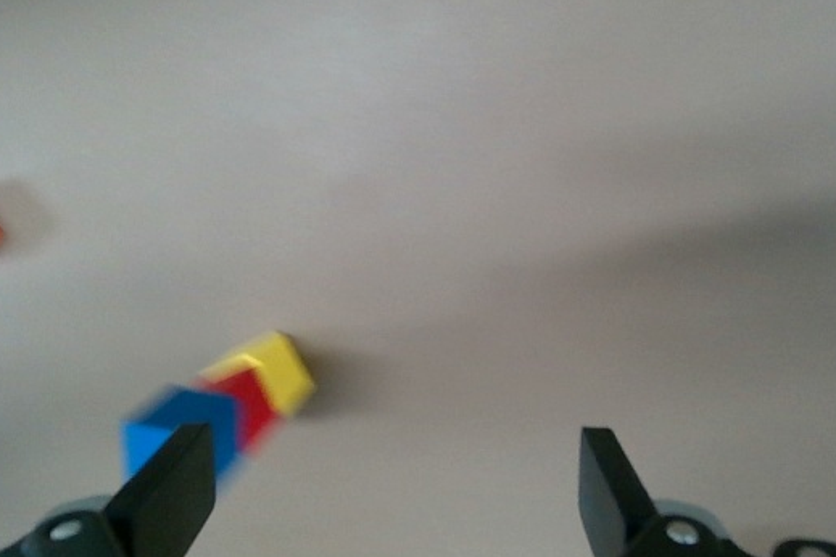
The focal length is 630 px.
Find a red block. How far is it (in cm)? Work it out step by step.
Pixel: (242, 385)
Edge pixels: (225, 377), (265, 435)
Size in pixels = √((265 - 225)² + (435 - 377)²) = 70 px
Actual size ≈ 5.1 cm
Distance from the camera = focal length · actual size / size in pixels = 630 · 5.1 / 70 = 45.9 cm
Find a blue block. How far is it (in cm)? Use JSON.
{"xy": [177, 406], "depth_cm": 39.1}
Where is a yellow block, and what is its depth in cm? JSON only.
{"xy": [282, 372], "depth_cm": 47.5}
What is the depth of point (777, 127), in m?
0.40
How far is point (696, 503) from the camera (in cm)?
46.4
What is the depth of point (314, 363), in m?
0.50
